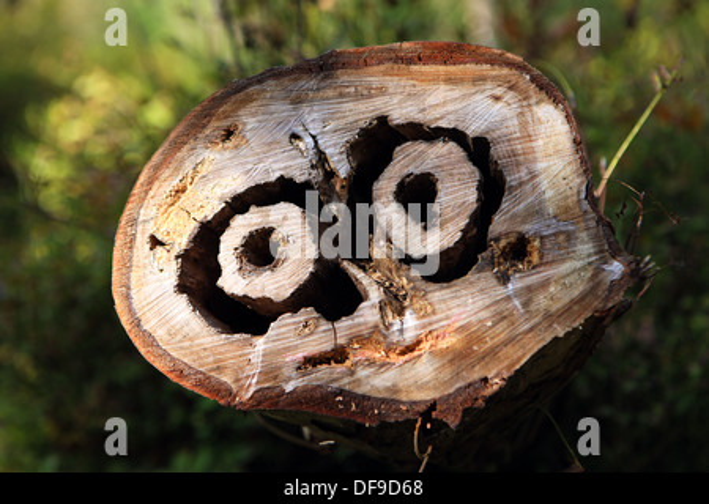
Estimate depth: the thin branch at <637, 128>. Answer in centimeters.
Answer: 43.8
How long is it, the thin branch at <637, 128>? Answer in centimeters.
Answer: 8.5
